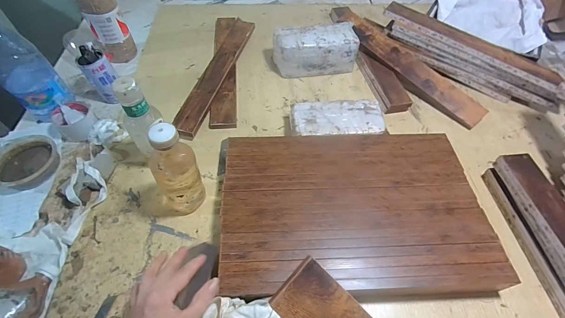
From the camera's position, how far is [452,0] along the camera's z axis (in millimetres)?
857

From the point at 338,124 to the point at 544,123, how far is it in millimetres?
566

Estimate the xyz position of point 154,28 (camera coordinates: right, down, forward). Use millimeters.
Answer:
(-423, -431, 955)

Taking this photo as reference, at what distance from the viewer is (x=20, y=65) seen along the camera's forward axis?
24.76 inches

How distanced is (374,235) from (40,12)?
1.573m

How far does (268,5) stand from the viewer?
40.20 inches

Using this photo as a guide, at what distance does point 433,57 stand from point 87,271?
94.6 centimetres

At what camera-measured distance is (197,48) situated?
87.7 cm

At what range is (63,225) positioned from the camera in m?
0.558

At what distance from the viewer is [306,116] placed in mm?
646

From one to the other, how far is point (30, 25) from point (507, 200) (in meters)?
1.753

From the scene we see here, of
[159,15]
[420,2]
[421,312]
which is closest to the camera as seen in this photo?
[421,312]

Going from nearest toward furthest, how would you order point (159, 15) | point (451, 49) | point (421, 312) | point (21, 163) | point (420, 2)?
point (421, 312) → point (21, 163) → point (451, 49) → point (159, 15) → point (420, 2)

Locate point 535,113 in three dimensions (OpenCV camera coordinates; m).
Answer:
(0.666, -0.120, 0.762)

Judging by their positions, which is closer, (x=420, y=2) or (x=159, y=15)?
(x=159, y=15)

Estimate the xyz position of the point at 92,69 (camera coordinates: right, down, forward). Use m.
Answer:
(-0.437, -0.204, 0.666)

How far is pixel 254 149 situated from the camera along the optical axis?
586 mm

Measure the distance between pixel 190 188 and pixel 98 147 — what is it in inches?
13.03

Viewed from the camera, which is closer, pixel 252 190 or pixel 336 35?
pixel 252 190

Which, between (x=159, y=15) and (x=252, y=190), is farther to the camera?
(x=159, y=15)

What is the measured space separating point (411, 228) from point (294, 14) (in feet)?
2.705

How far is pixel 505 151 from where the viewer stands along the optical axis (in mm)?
679

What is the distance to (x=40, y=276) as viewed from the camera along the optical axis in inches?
18.58
